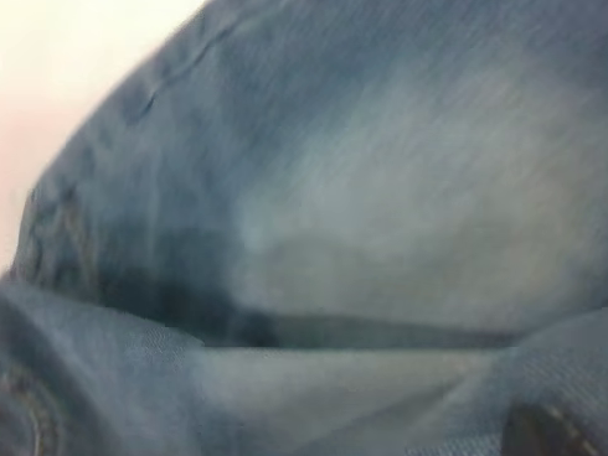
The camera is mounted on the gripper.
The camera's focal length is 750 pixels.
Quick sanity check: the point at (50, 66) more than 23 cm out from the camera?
yes
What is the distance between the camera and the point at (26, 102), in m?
0.456 m
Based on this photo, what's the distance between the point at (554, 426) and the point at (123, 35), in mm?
322 mm
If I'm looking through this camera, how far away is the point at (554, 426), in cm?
11.4 cm
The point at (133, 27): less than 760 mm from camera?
yes
